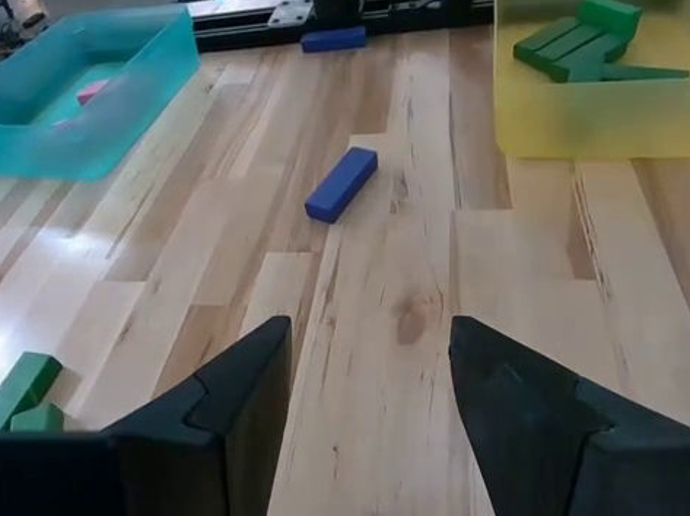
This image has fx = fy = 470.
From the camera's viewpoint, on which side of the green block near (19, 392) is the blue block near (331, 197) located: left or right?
right

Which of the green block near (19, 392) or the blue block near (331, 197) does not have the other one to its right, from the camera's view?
the blue block

